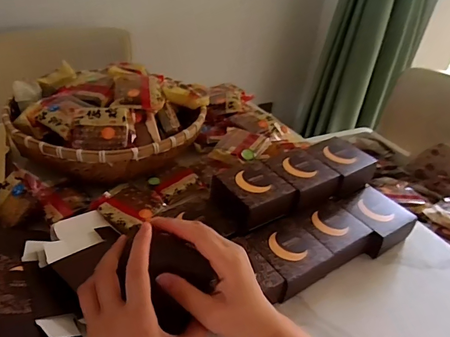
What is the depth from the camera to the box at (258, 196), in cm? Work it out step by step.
Edges: (219, 207), (283, 179)
Real size across the view ≈ 10.2 cm
Apparent size = sqrt((283 - 219)^2 + (207 - 179)^2) = 70 px
Focal length ≈ 380 px
Depth = focal length * real size / apparent size = 380 * 10.2 / 70 = 55.4 cm
